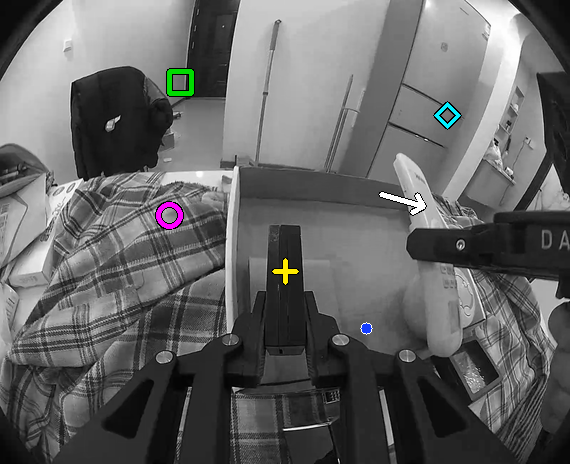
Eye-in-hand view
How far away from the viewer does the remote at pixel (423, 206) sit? 12.1cm
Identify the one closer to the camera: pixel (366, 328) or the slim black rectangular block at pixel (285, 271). the slim black rectangular block at pixel (285, 271)
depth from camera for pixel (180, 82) 270.7cm
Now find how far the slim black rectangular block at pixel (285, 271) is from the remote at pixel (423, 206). 9.8cm
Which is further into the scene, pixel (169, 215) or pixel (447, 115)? pixel (447, 115)
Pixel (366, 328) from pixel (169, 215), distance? 20.1cm
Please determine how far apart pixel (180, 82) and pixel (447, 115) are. 387.5cm
